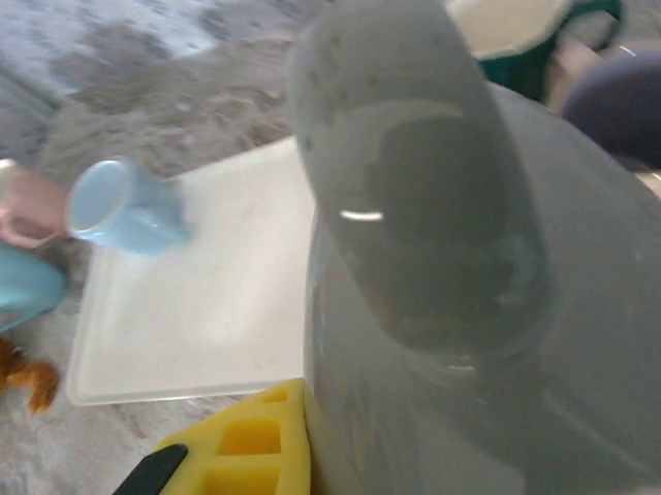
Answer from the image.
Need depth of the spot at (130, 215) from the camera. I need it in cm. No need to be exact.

around 43 centimetres

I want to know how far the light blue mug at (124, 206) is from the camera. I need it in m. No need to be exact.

around 0.42 metres

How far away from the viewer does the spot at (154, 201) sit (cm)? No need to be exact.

around 46 centimetres

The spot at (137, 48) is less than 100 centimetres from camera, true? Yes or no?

yes

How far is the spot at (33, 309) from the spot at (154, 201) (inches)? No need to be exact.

around 10 inches

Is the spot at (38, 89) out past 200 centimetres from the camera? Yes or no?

no

